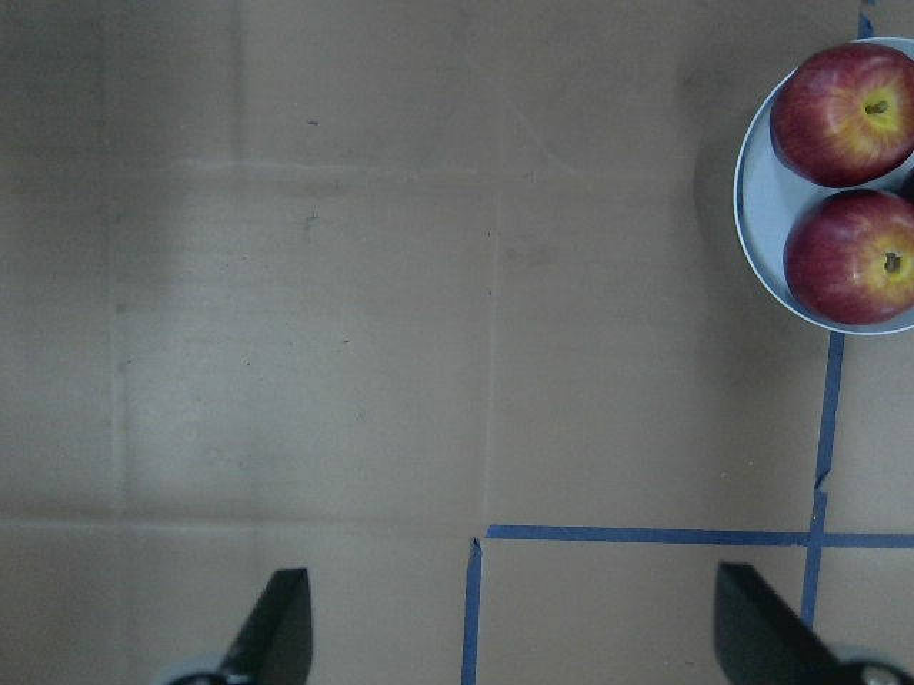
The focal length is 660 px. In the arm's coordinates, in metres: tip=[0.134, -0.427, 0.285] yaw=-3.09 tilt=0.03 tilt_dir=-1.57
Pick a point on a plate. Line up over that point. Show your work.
Plate: at (773, 196)
Spot straight below the gripper: (479, 404)
Error right in the picture: about 0.191 m
Error up in the picture: about 0.133 m
Picture right, in the arm's axes = (cos(yaw), sin(yaw)) = (cos(-3.09), sin(-3.09)) = (-0.999, -0.052)
Picture up, in the arm's axes = (-sin(yaw), cos(yaw)) = (0.052, -0.999)
Move = error right * picture right + error up * picture up = 0.191 * (-0.999, -0.052) + 0.133 * (0.052, -0.999) = (-0.184, -0.143) m
New position = tip + move = (0.134, -0.427) + (-0.184, -0.143) = (-0.050, -0.570) m
Length of the move = sqrt((-0.184)^2 + (-0.143)^2) = 0.233 m
Lined up already (within 0.02 m)? 0.233 >= 0.02, so no
